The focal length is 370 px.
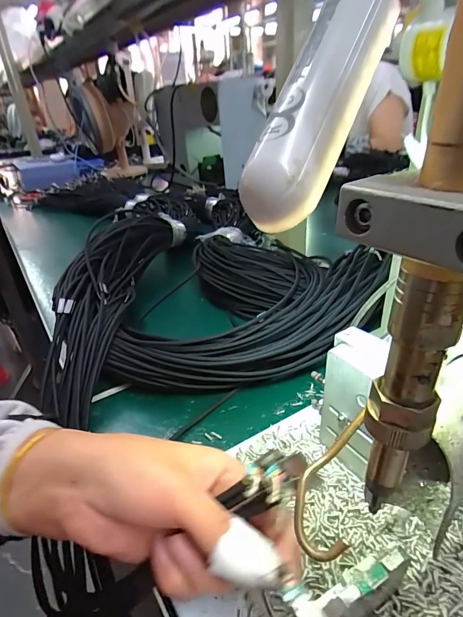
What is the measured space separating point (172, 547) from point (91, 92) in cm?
141.7

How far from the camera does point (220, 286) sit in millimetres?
470

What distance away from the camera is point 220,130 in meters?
1.03

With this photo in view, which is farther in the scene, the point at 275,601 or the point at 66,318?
the point at 66,318

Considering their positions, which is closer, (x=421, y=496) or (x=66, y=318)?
(x=421, y=496)

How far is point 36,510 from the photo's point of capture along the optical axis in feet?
0.60

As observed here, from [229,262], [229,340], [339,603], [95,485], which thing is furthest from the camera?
[229,262]

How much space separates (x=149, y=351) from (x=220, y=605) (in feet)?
0.64

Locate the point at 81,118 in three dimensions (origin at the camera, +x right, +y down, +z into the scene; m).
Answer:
(-0.503, -0.635, 1.255)

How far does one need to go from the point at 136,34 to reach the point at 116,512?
1.28 metres

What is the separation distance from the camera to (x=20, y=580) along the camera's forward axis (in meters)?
0.89

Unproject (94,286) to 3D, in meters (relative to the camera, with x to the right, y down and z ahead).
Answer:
(-0.151, -0.024, 0.406)

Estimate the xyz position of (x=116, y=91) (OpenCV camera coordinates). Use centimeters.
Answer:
(-41.0, -76.9, 133.8)

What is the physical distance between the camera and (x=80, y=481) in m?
0.18

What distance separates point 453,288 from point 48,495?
19.7 cm

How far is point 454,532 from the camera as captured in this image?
8.25 inches

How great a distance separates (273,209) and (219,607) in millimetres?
199

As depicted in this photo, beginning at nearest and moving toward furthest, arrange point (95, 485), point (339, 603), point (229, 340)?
point (339, 603) < point (95, 485) < point (229, 340)

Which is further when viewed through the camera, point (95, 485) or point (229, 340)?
point (229, 340)

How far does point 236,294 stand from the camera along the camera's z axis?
0.46m

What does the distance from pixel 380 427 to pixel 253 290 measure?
1.113ft

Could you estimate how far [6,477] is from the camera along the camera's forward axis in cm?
19.6

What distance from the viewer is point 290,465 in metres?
0.17
